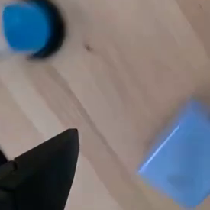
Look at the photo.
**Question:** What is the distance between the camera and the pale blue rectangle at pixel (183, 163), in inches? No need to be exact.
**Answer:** 6

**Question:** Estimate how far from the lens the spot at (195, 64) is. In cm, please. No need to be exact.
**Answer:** 15

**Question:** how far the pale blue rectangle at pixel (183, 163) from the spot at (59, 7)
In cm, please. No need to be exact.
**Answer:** 13

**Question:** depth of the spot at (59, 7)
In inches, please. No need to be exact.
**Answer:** 7

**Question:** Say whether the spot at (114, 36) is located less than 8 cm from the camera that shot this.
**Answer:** no

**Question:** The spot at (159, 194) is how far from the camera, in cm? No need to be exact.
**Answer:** 19

